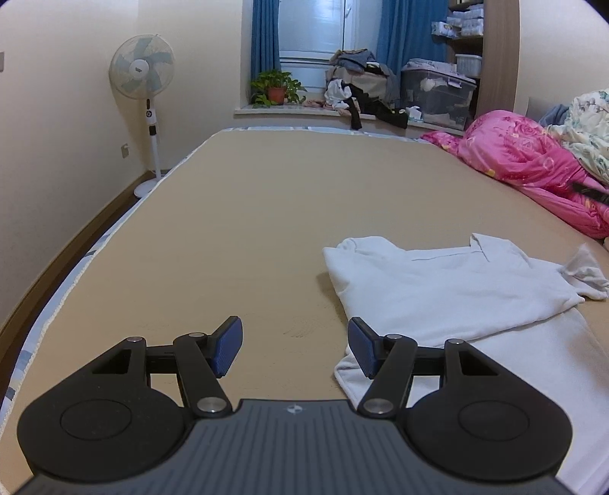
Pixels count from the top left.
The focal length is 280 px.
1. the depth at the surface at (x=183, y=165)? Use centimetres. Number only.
79.9
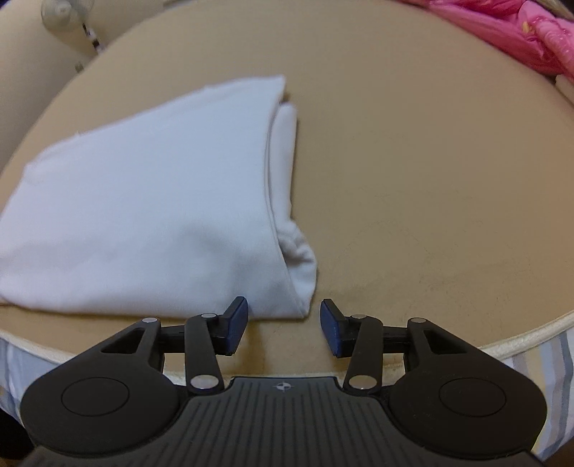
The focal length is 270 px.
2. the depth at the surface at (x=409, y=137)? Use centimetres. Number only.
23.5
